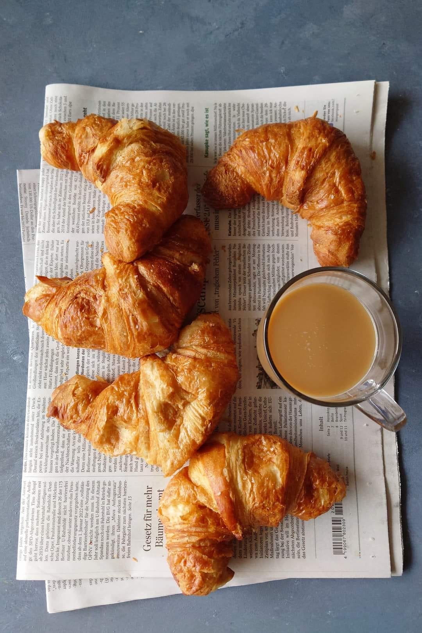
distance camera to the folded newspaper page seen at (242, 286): 46.1 centimeters
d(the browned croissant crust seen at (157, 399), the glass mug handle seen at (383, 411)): 15.1 centimeters
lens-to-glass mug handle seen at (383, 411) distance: 40.9 centimeters
